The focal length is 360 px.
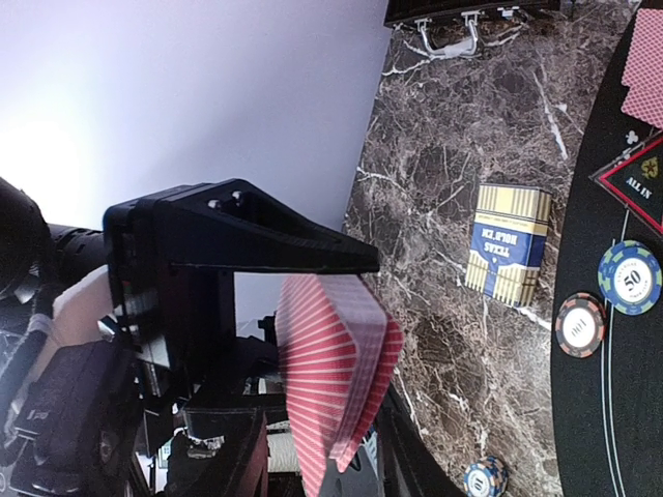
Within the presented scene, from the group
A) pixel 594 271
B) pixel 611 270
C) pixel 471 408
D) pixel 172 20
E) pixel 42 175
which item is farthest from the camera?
pixel 42 175

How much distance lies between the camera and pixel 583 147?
195mm

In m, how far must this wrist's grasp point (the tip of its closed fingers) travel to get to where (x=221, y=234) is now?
0.069

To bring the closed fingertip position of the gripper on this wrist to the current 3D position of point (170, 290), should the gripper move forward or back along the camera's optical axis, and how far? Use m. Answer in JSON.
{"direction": "forward", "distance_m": 0.030}

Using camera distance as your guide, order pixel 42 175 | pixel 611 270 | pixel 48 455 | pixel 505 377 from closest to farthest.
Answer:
pixel 48 455 < pixel 611 270 < pixel 505 377 < pixel 42 175

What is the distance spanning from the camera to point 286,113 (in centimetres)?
55.1

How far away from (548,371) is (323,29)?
0.546 meters

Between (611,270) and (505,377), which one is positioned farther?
(505,377)

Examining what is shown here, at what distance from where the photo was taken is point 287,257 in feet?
0.391

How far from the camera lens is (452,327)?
331 millimetres

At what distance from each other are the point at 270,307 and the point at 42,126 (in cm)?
57.3

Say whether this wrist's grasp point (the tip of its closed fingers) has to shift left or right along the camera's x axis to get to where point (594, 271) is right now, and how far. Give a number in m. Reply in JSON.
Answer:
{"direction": "right", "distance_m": 0.179}

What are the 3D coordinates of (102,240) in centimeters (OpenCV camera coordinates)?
(-10.7, -0.4, 15.0)

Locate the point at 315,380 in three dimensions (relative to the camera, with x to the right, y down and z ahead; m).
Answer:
(-0.002, 0.042, 0.107)

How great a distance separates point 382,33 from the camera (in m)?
0.509

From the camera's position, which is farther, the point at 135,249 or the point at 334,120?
the point at 334,120

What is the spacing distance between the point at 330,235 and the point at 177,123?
1.588 ft

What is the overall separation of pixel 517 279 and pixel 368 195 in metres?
0.325

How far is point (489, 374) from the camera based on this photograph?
0.274 metres

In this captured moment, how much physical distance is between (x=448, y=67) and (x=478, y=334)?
287 millimetres

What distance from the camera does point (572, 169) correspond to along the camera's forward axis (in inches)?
8.18

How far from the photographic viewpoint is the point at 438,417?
0.329m

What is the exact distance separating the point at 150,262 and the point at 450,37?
1.295 feet

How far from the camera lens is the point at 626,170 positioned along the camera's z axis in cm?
16.0

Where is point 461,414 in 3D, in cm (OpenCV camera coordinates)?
(13.4, 15.9, 29.9)

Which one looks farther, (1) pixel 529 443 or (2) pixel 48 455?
(1) pixel 529 443

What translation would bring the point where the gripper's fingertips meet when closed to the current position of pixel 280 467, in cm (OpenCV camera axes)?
(-9.6, 45.0, 61.4)
